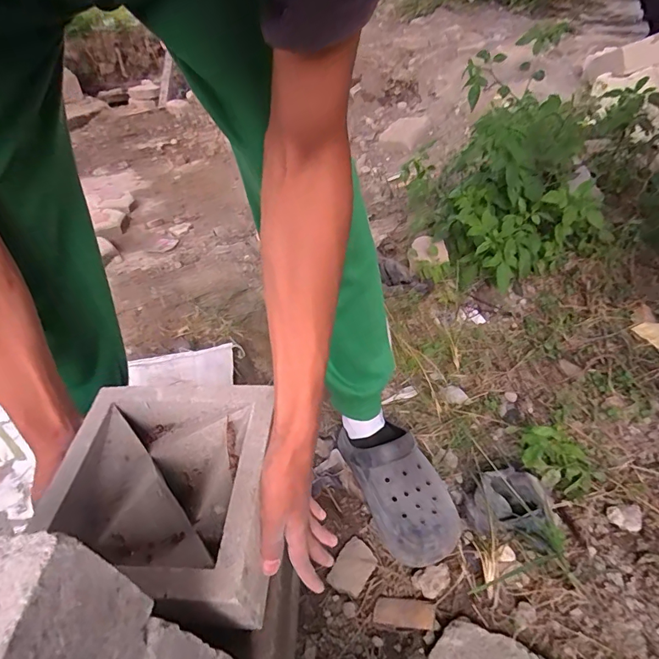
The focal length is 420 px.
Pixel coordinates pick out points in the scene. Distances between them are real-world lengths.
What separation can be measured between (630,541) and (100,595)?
63.0 cm

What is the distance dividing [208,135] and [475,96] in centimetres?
182.4

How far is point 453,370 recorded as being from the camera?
2.737 feet

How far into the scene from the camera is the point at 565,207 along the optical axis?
0.838 metres

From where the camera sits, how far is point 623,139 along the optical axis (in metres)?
0.991

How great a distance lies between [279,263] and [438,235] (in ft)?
2.496

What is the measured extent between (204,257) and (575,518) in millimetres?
1248

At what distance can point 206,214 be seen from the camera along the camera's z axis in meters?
1.777

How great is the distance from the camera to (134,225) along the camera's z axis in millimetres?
1637

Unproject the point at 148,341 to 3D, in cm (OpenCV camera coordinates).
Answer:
(-42.8, 2.8, 99.3)

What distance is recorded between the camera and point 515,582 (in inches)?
21.89

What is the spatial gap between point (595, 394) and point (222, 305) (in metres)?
0.835

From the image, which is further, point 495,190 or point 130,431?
point 495,190

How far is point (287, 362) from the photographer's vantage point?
37.6 cm

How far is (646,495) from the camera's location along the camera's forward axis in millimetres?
577

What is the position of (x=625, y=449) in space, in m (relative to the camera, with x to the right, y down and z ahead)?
(0.444, 0.180, 0.632)

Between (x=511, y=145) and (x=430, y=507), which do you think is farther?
(x=511, y=145)

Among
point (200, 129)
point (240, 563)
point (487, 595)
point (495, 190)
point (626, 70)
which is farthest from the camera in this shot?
point (200, 129)

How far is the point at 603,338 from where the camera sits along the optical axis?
780 mm

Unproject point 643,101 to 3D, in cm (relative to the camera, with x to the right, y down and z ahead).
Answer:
(66.1, -48.1, 88.7)

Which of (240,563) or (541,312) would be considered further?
(541,312)

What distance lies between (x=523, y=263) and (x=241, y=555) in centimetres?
75.0

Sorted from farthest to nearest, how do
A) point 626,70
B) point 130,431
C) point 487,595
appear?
point 626,70, point 487,595, point 130,431
